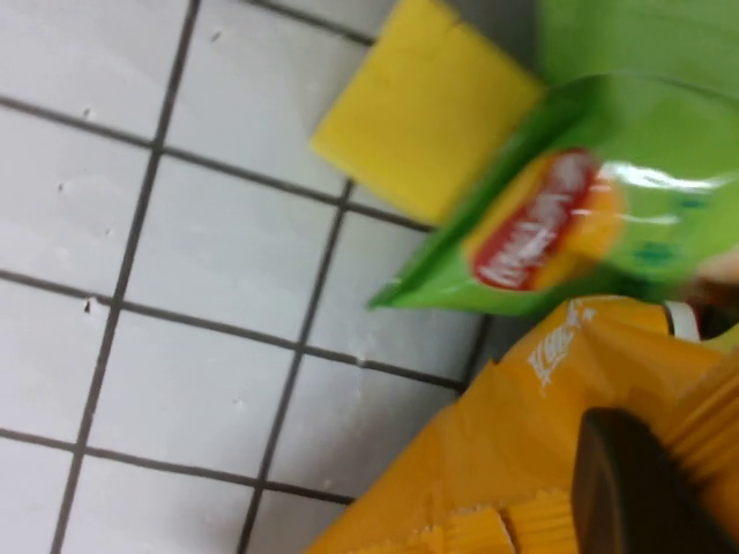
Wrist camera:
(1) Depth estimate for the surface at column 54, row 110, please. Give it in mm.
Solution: 173 mm
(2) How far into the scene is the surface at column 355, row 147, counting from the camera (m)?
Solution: 0.152 m
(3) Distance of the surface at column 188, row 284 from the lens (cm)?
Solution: 18.5 cm
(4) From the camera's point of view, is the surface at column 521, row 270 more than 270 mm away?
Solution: no
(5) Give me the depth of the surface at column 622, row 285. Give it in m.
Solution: 0.158 m
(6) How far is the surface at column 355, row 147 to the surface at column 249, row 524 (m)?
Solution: 0.113 m
